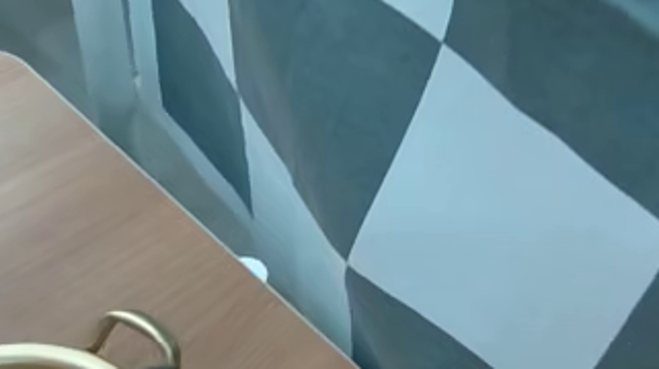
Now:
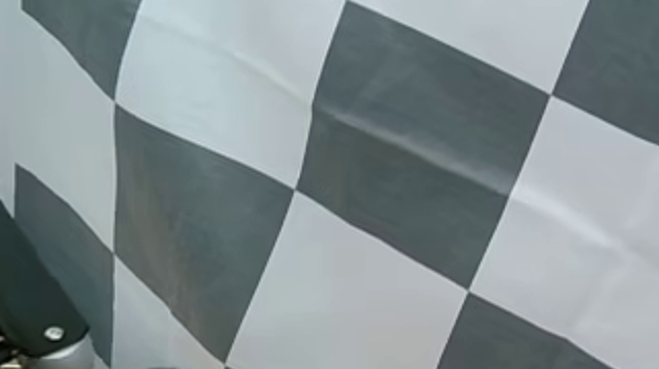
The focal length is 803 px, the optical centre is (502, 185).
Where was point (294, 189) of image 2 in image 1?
[441, 42]
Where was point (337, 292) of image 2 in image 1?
[490, 198]
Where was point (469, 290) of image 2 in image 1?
out of view
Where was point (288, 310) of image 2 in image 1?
[426, 209]
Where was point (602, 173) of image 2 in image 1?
out of view
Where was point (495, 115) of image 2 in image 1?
out of view
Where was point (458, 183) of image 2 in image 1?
out of view
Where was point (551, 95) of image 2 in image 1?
out of view
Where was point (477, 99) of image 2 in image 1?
out of view
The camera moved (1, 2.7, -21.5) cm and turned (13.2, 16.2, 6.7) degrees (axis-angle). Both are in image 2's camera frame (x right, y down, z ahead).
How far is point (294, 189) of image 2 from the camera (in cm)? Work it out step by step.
Same point in image 1: (441, 42)
Lens distortion: small
With the camera's turn undone = (441, 42) rotated by (-13.2, -16.2, -6.7) degrees = (197, 249)
Parallax in x = 197 - 294 = -97 px
Pixels from centre = 197 - 502 = -305 px
Depth = (focal length * move right - pixels from centre * move ahead) / parallax = (803 * 1 - (-305) * (-21.5)) / (-97) = (803 - 6557.5) / (-97) = -5754.5 / (-97) = 59.3 cm
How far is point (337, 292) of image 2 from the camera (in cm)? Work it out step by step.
Same point in image 1: (490, 198)
Lens distortion: small
With the camera's turn undone = (490, 198) rotated by (-13.2, -16.2, -6.7) degrees = (264, 409)
Parallax in y = 409 - 292 = 117 px
Pixels from centre = 409 - 185 = 224 px
Depth = (focal length * move down - pixels from centre * move ahead) / parallax = (803 * 2.7 - 224 * (-21.5)) / 117 = (2168.1 - (-4816)) / 117 = 6984.1 / 117 = 59.7 cm
